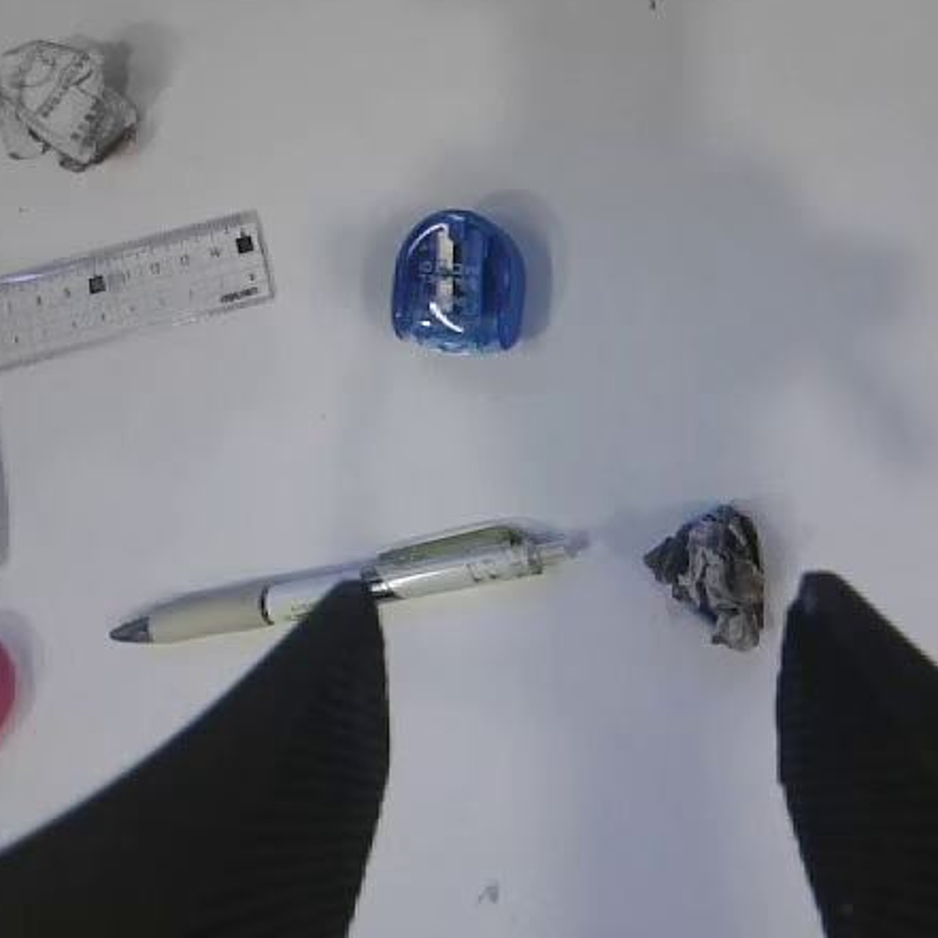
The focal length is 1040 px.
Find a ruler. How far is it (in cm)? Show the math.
Location: (205, 269)
Edges: (67, 260), (90, 346)
Span in the image = √((90 − 67)² + (346 − 260)²) = 89 px
True span ≈ 3.0 cm
Distance = focal length × true span / span in the image = 1040 × 3.0 / 89 = 35.1 cm
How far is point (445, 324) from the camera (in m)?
0.296
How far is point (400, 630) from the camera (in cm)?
31.2
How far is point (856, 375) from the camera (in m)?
0.287
